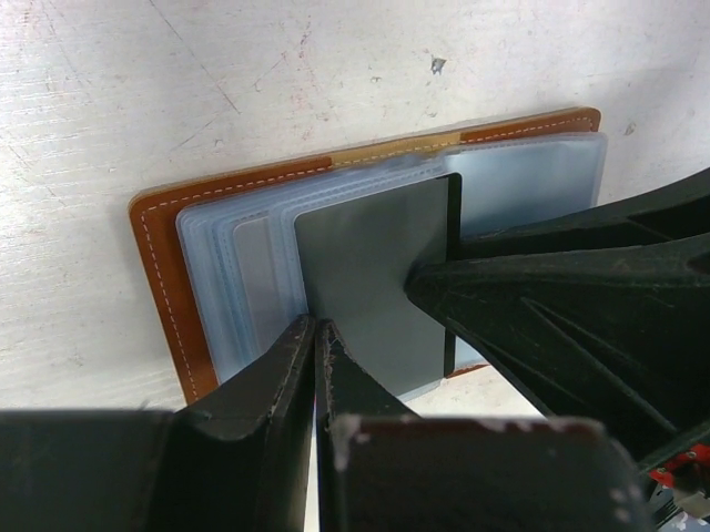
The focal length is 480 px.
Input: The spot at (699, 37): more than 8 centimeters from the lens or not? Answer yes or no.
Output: Yes.
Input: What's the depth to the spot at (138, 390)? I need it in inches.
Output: About 6.0 inches.
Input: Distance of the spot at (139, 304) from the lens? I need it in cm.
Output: Depth: 13.9 centimeters.
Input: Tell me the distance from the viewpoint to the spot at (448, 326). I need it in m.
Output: 0.156 meters.
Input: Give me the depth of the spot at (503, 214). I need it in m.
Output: Maybe 0.170 meters.
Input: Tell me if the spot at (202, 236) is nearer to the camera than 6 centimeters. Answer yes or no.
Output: No.
